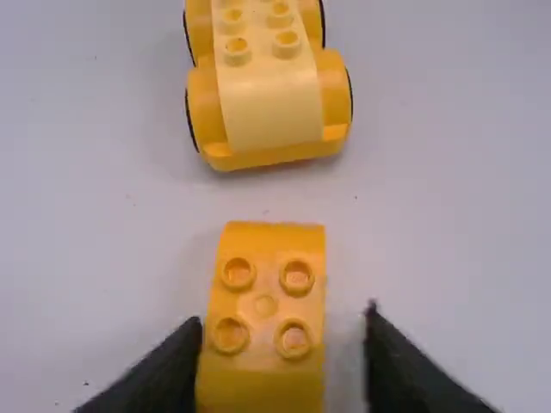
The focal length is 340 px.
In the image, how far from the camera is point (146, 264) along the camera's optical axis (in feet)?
0.392

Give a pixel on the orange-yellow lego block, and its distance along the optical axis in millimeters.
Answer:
(264, 305), 87 millimeters

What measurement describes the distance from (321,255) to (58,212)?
0.349ft

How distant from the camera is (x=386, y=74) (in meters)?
0.159

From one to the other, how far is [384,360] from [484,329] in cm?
5.2

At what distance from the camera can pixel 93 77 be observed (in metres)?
0.165

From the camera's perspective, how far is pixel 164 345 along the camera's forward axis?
73 millimetres

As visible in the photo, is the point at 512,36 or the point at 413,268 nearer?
the point at 413,268

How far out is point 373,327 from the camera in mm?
84

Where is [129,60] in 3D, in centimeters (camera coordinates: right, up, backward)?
(-7.8, 7.6, -17.0)

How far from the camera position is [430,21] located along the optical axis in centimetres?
17.7

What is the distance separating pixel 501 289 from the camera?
0.365 ft

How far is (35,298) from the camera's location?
115mm

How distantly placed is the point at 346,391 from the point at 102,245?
0.320 ft

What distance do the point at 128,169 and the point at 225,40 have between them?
6.6 cm

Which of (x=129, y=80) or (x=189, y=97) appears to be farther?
(x=129, y=80)

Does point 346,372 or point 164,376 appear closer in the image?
point 164,376

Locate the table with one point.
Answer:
[86, 216]

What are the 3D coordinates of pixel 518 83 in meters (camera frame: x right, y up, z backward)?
(0.109, 0.058, -0.154)
